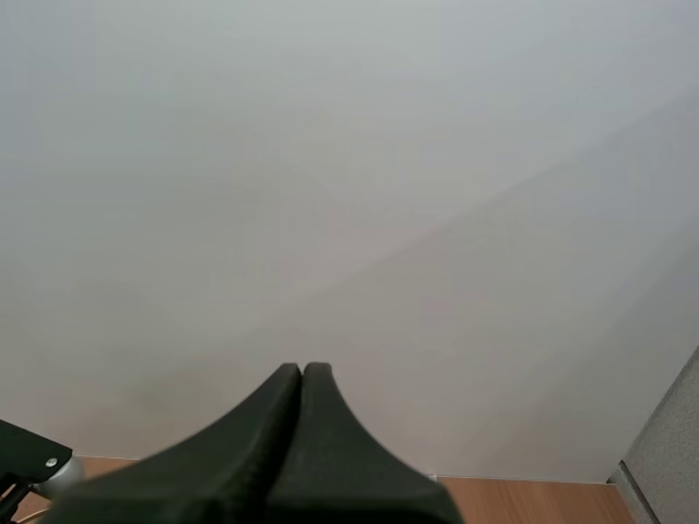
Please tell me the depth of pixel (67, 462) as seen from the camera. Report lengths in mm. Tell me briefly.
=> The distance between the lens and pixel (67, 462) is 320 mm.
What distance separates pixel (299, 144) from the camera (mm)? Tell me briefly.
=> The camera sees pixel (299, 144) at a depth of 350 mm.
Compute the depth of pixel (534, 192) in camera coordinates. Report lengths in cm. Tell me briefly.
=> Pixel (534, 192) lies at roughly 37.0 cm from the camera.
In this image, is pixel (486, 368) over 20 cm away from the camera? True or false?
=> True.
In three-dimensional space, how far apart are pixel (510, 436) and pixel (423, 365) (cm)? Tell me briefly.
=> Between pixel (510, 436) and pixel (423, 365), the distance is 18.3 cm.
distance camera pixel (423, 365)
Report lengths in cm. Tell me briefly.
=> The z-distance from the camera to pixel (423, 365) is 48.5 cm.
